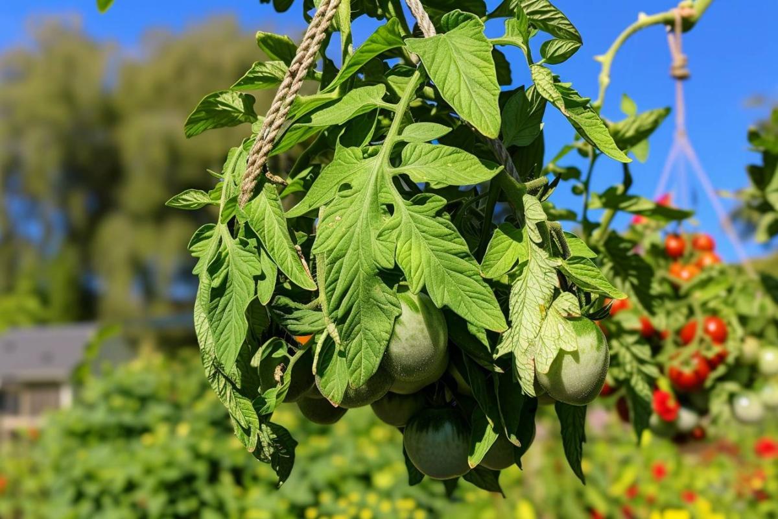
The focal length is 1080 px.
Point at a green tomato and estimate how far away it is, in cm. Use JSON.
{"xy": [416, 344], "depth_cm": 66.3}
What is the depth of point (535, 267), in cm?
66.2
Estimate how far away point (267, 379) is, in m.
0.73
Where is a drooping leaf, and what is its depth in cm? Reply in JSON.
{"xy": [441, 261], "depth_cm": 64.2}
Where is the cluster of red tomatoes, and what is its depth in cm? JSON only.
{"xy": [696, 257], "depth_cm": 143.0}
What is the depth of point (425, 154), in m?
0.67
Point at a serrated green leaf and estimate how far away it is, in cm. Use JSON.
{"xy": [358, 270], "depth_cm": 63.8}
